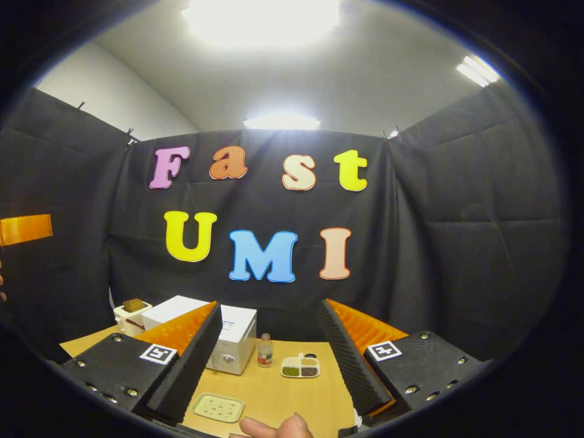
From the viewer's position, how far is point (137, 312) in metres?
0.585

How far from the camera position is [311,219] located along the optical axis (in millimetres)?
1001

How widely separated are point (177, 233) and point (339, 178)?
0.961m

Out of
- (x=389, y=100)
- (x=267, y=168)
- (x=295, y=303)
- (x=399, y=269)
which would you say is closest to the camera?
(x=399, y=269)

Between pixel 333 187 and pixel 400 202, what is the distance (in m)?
0.386

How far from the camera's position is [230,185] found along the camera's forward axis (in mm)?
999

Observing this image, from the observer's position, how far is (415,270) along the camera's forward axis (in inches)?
28.77

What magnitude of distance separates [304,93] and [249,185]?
1.967 metres

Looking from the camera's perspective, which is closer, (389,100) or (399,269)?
(399,269)

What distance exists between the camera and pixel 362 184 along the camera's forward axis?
1.043 m

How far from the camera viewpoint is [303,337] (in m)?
0.881

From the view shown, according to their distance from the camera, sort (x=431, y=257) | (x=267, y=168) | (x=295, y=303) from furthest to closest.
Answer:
(x=267, y=168) > (x=295, y=303) > (x=431, y=257)

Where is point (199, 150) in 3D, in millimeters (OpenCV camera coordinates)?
(-554, -484, 1024)

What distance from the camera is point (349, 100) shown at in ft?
6.710

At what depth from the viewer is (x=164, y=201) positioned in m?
0.953

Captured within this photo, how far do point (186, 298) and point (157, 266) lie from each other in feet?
1.134

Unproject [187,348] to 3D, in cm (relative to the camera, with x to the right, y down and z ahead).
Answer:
(-5.1, 7.7, 6.8)

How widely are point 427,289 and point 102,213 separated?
184.4 centimetres

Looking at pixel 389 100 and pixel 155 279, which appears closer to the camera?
pixel 155 279

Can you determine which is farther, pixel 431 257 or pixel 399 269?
pixel 399 269

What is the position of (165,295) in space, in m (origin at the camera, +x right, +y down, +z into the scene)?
(-0.722, 0.510, 0.867)

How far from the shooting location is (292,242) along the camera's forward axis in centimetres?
98.4

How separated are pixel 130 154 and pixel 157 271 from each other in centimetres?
96.9
